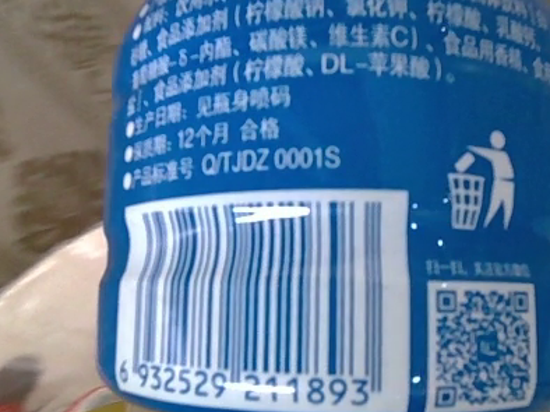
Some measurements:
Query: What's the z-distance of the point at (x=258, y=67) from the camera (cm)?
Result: 6.4
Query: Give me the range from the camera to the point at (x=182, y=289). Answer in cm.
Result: 6.5
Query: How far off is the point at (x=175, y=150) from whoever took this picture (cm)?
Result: 6.9
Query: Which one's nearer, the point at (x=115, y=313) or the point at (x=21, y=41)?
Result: point at (x=115, y=313)
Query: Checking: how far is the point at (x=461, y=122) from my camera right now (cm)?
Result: 6.1
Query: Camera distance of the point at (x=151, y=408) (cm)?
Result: 6.6
